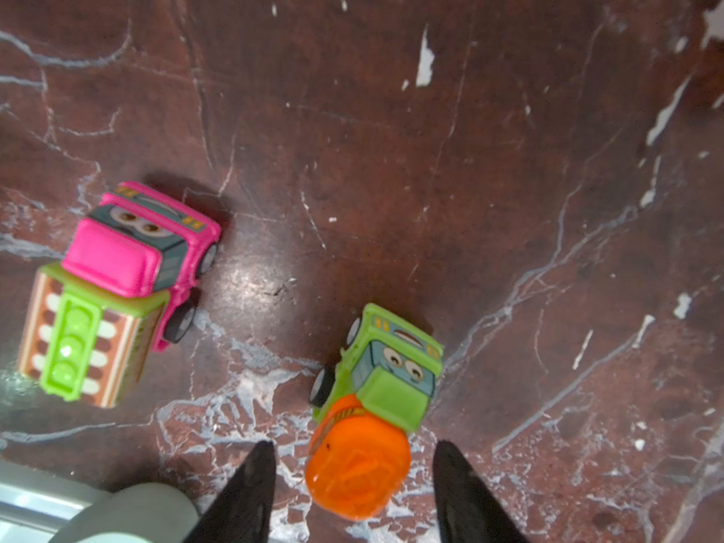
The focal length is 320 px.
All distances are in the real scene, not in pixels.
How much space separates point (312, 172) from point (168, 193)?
0.149 ft

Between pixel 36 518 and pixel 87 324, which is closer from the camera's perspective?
pixel 87 324

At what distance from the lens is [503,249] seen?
110mm

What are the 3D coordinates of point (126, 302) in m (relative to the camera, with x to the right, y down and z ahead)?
(-0.057, 0.007, 0.076)

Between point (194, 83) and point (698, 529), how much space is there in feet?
0.844

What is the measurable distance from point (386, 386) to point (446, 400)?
0.157 feet

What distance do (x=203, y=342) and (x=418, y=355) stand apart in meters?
0.075

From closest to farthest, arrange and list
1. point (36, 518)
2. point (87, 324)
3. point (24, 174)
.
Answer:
1. point (87, 324)
2. point (24, 174)
3. point (36, 518)

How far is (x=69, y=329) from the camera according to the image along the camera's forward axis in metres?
0.075

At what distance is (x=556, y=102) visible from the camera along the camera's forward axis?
0.322 ft

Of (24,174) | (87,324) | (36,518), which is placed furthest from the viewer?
(36,518)

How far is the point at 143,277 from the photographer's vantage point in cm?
7.8

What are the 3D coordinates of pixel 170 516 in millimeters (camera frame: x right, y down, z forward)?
(-72, 86, 118)

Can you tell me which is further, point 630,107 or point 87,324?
point 630,107

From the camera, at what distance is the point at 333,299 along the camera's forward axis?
0.111 meters

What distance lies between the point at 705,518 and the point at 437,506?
144 millimetres

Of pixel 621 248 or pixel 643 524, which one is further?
pixel 643 524

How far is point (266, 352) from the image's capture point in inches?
4.56

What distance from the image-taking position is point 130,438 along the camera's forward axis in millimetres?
123

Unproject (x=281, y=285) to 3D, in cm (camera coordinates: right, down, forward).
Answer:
(-2.8, 0.5, 10.9)

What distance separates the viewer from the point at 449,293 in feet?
0.370

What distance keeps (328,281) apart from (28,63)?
0.341 feet

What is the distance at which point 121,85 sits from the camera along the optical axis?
3.58 inches
